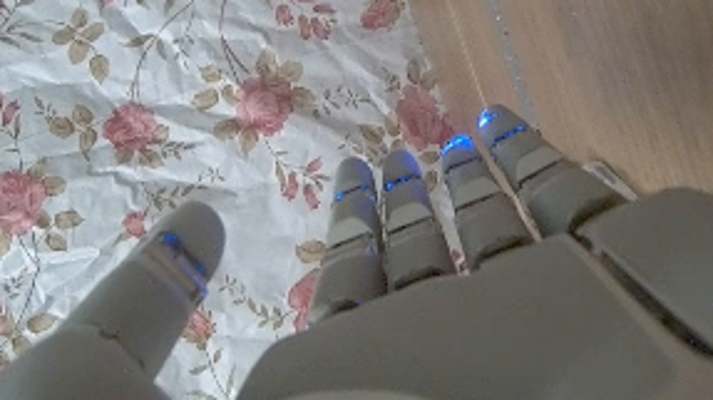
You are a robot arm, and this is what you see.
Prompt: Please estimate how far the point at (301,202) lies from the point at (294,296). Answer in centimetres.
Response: approx. 8.2 cm

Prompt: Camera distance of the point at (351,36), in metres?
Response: approx. 0.544 m

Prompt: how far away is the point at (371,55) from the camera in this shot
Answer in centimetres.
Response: approx. 54.7 cm

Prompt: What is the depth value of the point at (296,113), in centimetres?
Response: approx. 53.9 cm

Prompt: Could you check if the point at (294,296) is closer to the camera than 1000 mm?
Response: yes

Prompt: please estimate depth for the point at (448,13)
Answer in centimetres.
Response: approx. 40.4 cm

